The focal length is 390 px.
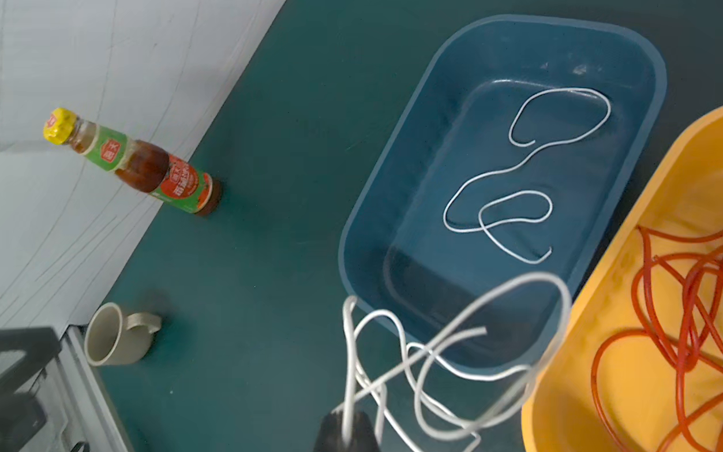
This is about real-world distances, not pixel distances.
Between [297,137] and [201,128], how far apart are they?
188 mm

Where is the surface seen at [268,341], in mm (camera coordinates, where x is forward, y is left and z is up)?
(400, 97, -111)

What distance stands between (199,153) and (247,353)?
0.296 m

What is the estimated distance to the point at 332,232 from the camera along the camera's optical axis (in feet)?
1.339

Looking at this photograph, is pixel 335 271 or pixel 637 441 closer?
pixel 637 441

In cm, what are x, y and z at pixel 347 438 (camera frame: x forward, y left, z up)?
(8.4, 0.3, -4.2)

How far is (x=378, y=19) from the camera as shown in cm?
48.0

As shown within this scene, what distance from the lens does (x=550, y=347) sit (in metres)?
0.234

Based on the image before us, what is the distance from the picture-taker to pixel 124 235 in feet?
1.813

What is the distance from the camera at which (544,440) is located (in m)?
0.233

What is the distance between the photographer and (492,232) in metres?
0.335

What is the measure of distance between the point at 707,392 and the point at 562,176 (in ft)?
0.520

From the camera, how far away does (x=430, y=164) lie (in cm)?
36.8

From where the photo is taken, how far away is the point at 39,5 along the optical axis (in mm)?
387

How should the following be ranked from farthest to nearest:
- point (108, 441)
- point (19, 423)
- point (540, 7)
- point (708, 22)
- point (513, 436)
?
point (108, 441)
point (540, 7)
point (708, 22)
point (513, 436)
point (19, 423)

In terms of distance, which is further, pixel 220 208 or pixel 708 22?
pixel 220 208

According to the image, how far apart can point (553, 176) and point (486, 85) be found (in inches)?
4.18

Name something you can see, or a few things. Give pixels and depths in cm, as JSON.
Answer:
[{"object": "mug", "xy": [117, 339], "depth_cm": 42.3}]
